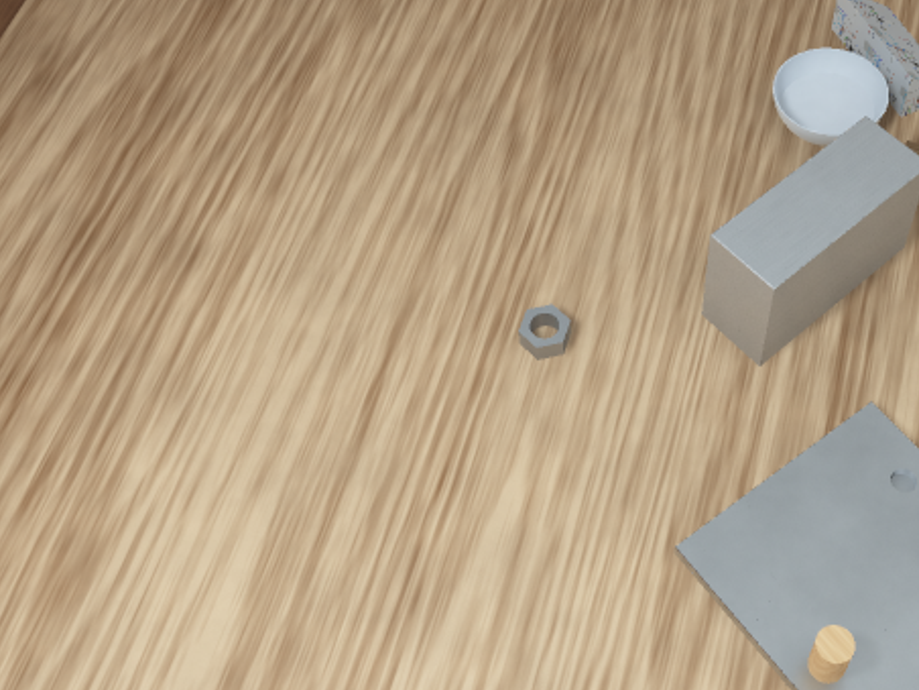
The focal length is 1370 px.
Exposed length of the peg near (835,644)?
0.04 metres

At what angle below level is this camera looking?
58 deg

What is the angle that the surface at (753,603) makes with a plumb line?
90 deg

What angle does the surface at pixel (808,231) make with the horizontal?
0 deg

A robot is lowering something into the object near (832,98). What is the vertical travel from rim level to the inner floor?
0.02 metres

